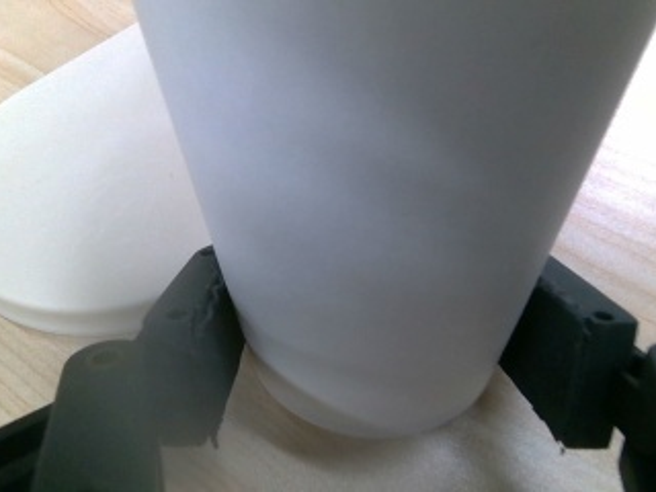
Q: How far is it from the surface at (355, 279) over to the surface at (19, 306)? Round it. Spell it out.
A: ten centimetres
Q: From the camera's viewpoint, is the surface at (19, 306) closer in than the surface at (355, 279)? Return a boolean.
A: false
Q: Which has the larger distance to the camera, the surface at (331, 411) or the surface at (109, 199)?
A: the surface at (109, 199)
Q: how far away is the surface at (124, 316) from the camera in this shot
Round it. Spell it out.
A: eleven centimetres
